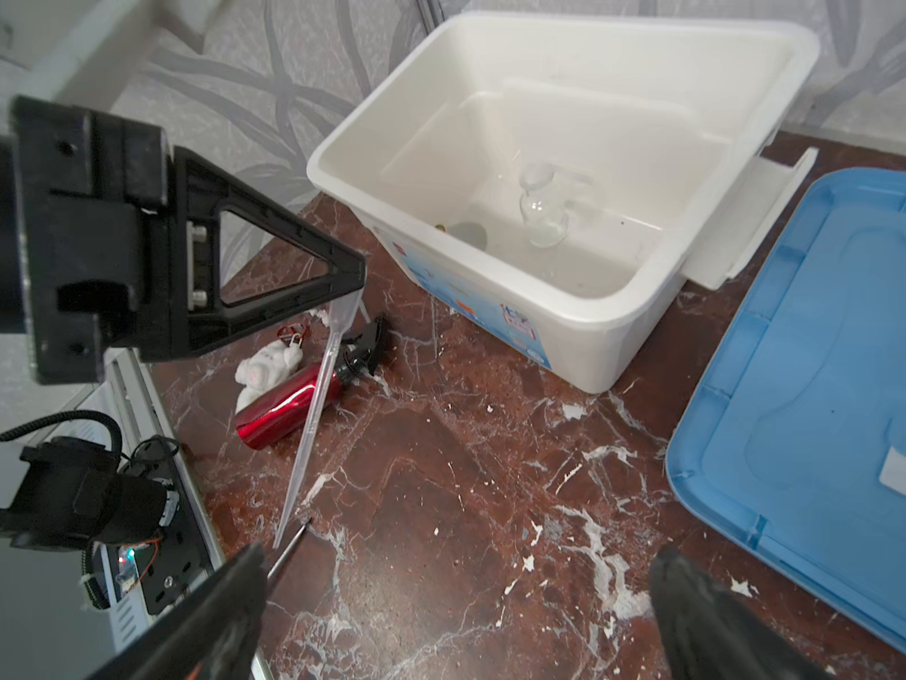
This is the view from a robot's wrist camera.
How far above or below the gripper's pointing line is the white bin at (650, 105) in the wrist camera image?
11.0 cm up in the tool frame.
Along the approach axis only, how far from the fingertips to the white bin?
That'd be 30.7 cm.
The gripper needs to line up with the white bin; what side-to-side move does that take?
17.0 cm to the right.
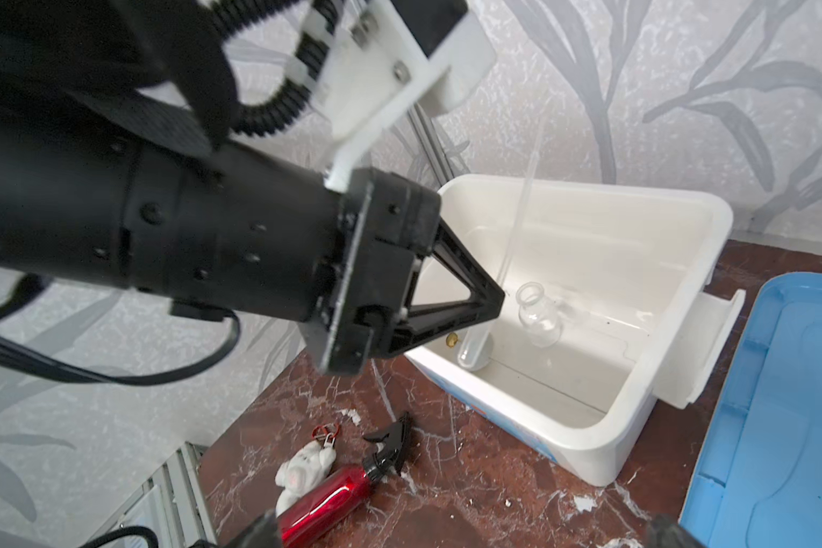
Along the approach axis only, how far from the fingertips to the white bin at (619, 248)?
That'd be 31.4 cm.
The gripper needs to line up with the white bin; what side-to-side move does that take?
17.6 cm to the right.
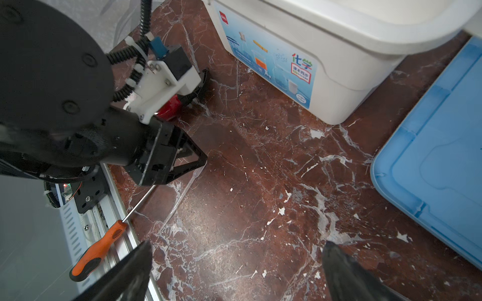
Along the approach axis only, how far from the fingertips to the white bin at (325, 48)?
That'd be 11.3 cm.
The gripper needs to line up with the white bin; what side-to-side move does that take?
8.4 cm to the right.
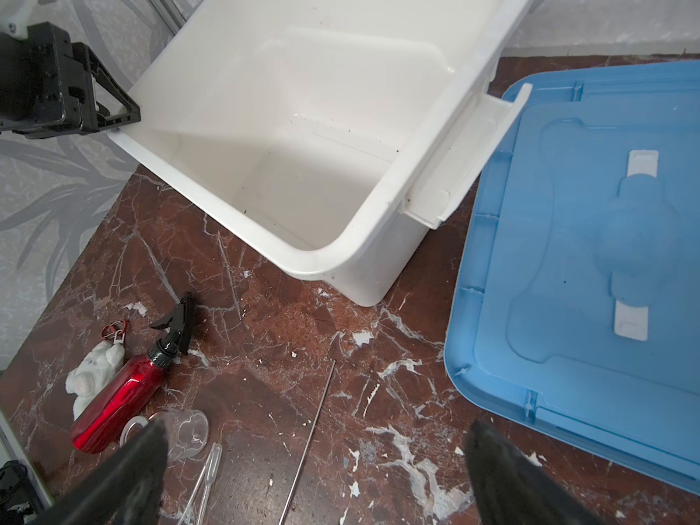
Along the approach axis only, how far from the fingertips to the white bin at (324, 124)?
That'd be 40.3 cm.
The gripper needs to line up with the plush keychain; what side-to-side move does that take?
27.3 cm to the left.
